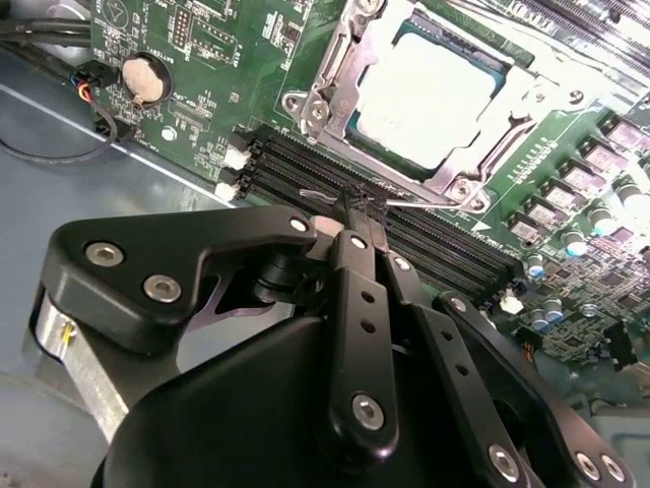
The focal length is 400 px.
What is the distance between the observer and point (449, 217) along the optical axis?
189mm

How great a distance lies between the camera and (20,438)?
0.373 feet

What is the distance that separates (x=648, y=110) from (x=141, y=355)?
17.6cm

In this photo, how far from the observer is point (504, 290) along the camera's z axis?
19.2 centimetres

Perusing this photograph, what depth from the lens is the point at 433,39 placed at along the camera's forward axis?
0.140 m

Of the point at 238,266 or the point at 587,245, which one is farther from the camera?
the point at 587,245

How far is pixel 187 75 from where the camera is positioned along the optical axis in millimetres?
180

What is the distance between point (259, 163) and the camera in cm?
19.1

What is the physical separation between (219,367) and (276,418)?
0.013 metres

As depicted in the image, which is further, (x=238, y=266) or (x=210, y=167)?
(x=210, y=167)

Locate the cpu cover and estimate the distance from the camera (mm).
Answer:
(337, 82), 158 mm

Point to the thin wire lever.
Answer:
(316,192)

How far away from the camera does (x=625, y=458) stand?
16.3 cm

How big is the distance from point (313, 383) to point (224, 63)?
14.8 centimetres

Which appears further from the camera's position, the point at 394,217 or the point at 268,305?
the point at 394,217

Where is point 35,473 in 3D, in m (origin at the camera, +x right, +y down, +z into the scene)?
(-0.078, 0.063, 0.109)

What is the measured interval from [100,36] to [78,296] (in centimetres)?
16.3

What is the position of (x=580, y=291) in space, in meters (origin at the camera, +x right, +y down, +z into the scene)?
(0.126, 0.024, 0.196)

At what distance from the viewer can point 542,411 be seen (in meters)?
0.087
